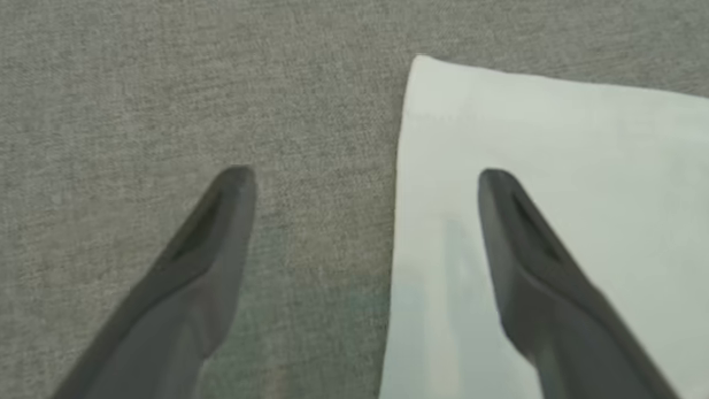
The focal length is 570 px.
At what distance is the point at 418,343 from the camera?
148mm

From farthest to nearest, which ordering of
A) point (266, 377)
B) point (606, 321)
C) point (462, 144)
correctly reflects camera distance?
1. point (462, 144)
2. point (266, 377)
3. point (606, 321)

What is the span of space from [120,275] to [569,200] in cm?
12.5

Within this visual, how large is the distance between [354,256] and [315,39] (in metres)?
0.070

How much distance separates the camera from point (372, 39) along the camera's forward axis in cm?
17.5

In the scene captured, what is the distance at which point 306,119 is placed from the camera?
0.164m

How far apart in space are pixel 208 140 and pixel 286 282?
4.6 cm

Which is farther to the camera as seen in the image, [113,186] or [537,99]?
[537,99]

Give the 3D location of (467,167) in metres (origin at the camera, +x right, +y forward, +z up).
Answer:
(0.033, 0.164, 0.009)

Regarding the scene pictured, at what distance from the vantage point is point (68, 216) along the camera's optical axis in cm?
14.9

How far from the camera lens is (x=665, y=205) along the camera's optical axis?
167 mm

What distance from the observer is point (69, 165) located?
153mm

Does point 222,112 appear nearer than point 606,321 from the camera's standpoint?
No

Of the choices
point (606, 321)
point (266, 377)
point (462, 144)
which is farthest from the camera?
point (462, 144)

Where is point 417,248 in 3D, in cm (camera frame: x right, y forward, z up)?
(1.7, 15.5, -1.3)

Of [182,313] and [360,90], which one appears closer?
[182,313]

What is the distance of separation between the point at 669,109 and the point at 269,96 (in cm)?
12.6

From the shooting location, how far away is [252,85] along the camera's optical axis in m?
0.165

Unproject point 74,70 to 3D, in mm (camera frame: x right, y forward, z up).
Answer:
(-82, 162, 38)

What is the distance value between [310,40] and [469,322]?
95 mm

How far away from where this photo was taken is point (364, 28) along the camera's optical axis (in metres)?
0.176

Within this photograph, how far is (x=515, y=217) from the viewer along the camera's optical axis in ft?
0.290

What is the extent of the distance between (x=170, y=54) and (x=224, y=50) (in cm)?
1.6
